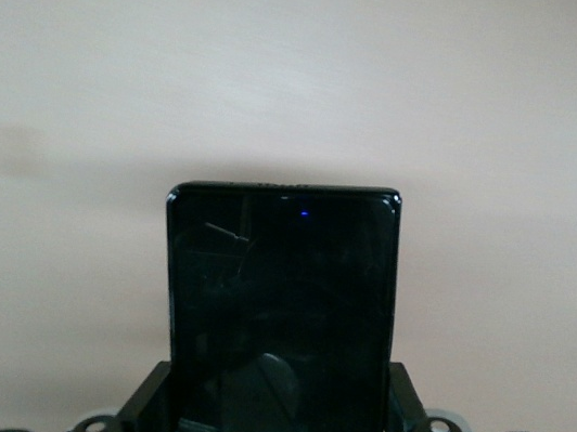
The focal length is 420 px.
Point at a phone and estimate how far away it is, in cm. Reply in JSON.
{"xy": [283, 269], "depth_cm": 13.3}
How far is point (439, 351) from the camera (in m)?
0.29
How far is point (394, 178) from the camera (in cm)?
26.5
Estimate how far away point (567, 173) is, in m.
0.27
